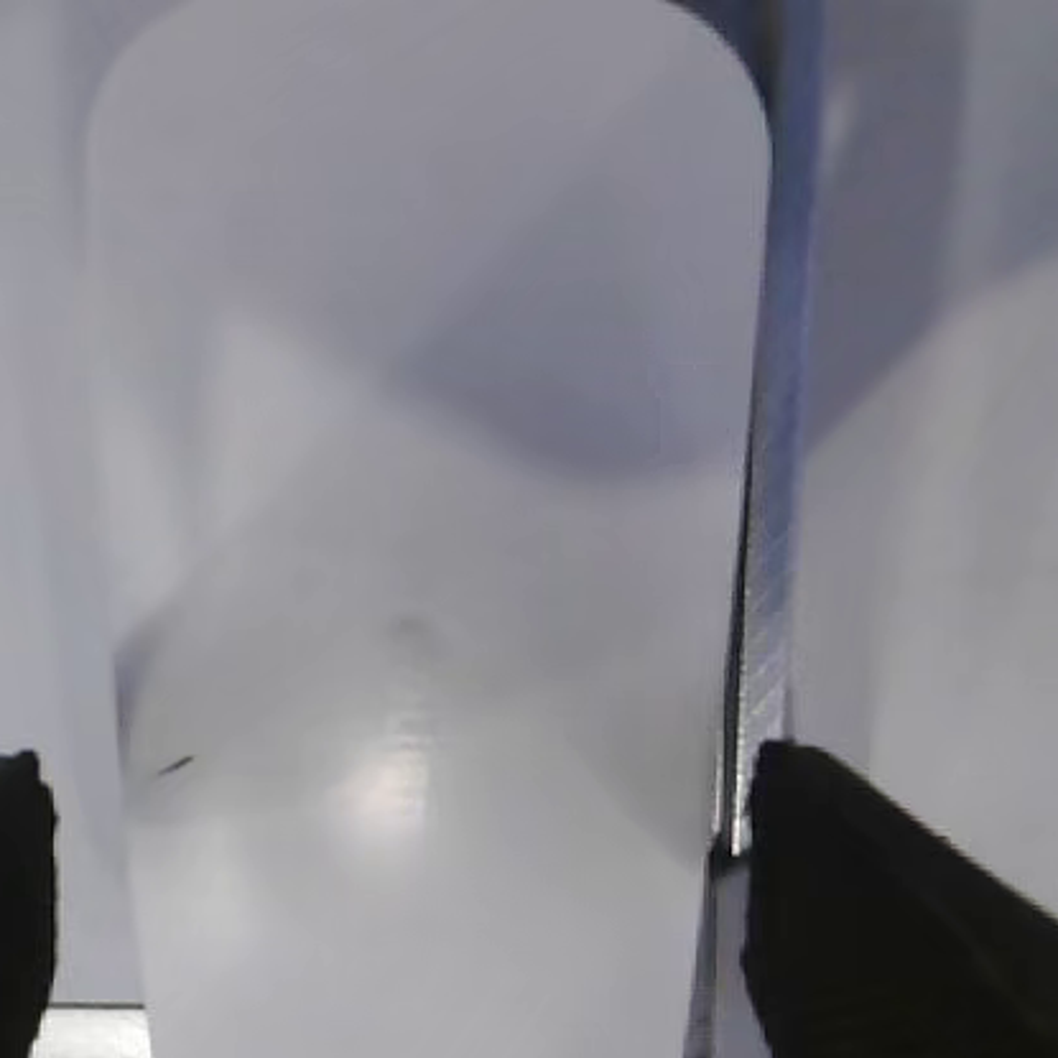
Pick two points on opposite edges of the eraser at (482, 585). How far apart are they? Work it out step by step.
Actual size ~ 6.1 cm
Opposite edges: (113, 585), (735, 585)
Size in the image = 735 - 113 = 622 px
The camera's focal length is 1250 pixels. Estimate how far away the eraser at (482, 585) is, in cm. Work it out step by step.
Depth = focal length * actual size / size in the image = 1250 * 6.1 / 622 = 12.3 cm
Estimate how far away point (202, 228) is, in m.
0.117
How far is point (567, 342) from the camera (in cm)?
11.5
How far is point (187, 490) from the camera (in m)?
0.122
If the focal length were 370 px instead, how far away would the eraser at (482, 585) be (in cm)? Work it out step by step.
Depth = focal length * actual size / size in the image = 370 * 6.1 / 622 = 3.6 cm
